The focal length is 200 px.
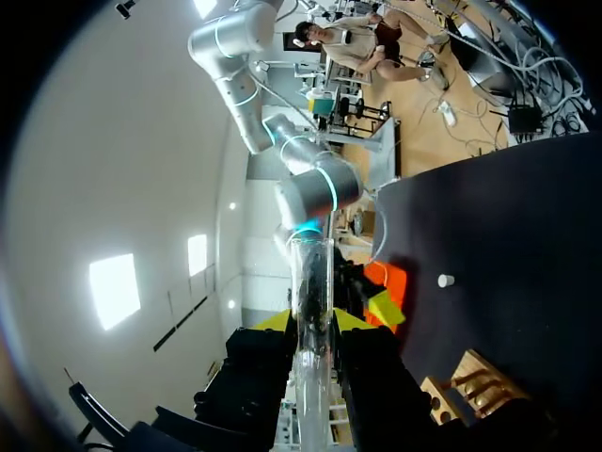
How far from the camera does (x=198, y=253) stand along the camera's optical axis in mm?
2860

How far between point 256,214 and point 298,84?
414.5 cm

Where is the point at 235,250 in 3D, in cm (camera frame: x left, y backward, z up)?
(189.0, -476.6, -37.7)

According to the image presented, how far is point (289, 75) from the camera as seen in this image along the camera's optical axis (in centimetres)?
467.7

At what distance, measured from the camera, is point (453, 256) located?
11.43 inches

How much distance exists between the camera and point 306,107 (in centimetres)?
486.0

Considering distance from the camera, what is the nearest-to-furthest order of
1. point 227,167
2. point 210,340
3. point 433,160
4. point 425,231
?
point 425,231 → point 433,160 → point 210,340 → point 227,167

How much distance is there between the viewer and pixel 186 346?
2.271m

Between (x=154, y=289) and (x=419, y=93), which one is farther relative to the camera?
(x=154, y=289)

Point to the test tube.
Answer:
[310,330]

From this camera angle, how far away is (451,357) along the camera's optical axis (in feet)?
0.768

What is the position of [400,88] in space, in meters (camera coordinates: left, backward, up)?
(-1.054, -1.713, 1.737)

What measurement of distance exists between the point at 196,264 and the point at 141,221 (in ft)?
4.664

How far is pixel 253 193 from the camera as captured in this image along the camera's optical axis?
17.027ft

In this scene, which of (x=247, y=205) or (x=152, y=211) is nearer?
(x=152, y=211)

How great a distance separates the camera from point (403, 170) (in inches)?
71.50

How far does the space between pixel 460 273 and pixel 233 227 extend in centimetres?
477.3

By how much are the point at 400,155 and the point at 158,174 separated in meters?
2.700
